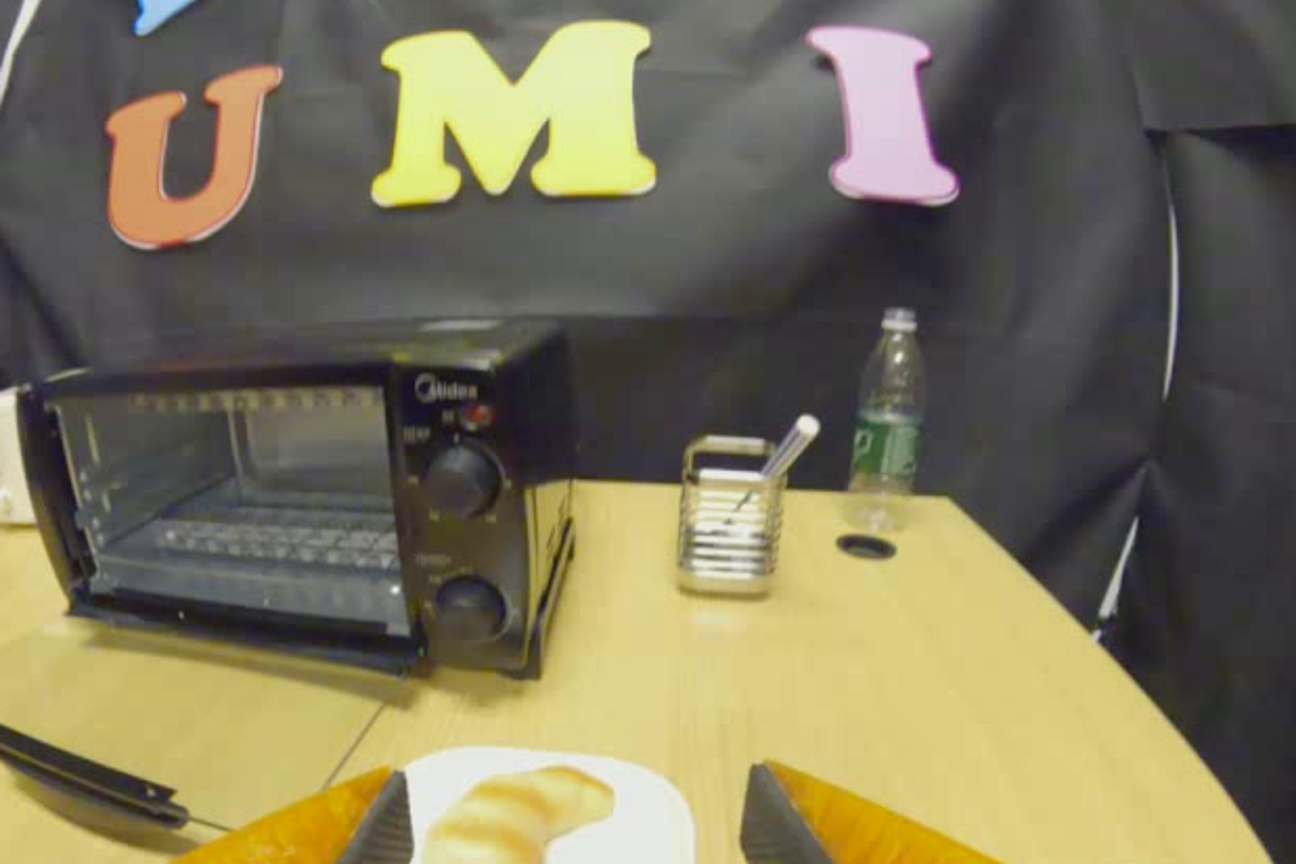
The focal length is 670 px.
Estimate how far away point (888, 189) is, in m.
0.66
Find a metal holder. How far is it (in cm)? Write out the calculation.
Position in the image: (735, 498)
Edges: (677, 513), (781, 518)
Size in the image = √((781 - 677)² + (518 - 513)²) = 104 px
Real size ≈ 8.1 cm
Depth = focal length × real size / size in the image = 670 × 8.1 / 104 = 52.2 cm
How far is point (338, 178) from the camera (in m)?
0.74
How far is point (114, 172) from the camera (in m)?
0.74
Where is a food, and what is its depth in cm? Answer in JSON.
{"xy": [484, 844], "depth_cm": 20.5}
